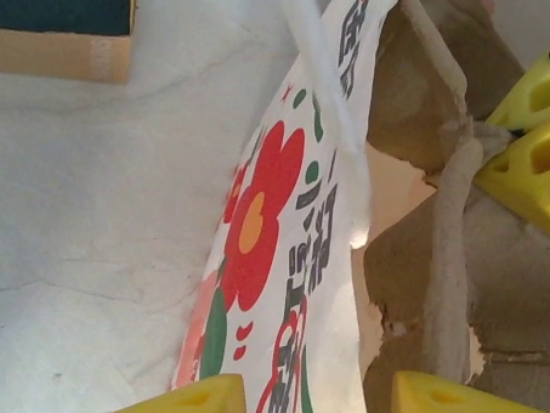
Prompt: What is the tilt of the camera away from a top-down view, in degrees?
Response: 26 deg

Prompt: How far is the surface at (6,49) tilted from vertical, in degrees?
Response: 3 deg

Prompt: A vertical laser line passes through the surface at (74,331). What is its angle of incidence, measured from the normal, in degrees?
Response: 0 deg

